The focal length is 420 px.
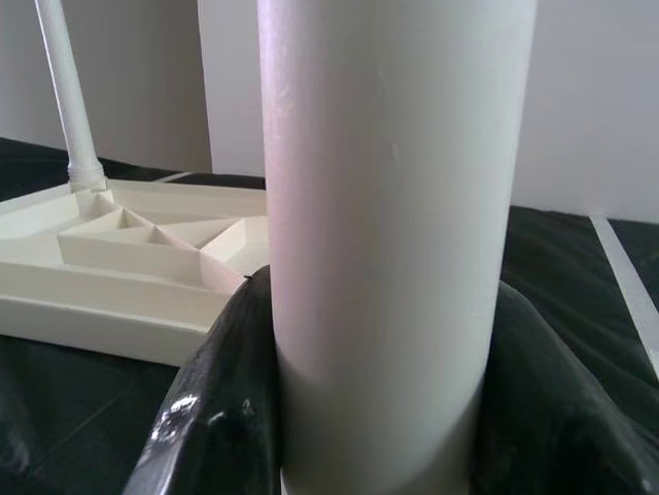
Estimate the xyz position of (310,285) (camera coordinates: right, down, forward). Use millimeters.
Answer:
(-3, 6, 58)

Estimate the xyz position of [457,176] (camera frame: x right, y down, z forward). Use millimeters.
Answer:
(17, -9, 54)

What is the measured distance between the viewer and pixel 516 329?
0.064 metres

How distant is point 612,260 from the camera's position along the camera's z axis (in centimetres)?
49.4

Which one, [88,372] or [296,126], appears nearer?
[296,126]

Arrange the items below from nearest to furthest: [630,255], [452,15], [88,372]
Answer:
1. [452,15]
2. [88,372]
3. [630,255]

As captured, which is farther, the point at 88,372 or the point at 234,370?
the point at 88,372

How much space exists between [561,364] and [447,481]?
2.6cm

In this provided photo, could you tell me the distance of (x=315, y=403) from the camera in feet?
0.205

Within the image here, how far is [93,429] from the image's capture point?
0.250m

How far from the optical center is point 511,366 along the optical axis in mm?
60

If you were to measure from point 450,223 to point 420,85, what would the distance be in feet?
0.059

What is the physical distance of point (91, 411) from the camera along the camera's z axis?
26.2 centimetres

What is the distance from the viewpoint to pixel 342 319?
57 mm

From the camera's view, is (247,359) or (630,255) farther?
(630,255)

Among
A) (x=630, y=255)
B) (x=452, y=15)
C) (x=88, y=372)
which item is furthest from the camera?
(x=630, y=255)

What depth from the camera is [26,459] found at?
232 mm

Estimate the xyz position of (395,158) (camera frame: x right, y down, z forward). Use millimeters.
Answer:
(8, -11, 53)

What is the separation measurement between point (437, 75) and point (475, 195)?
0.053ft

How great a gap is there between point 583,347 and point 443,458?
13.04 inches

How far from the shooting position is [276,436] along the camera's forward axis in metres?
0.065
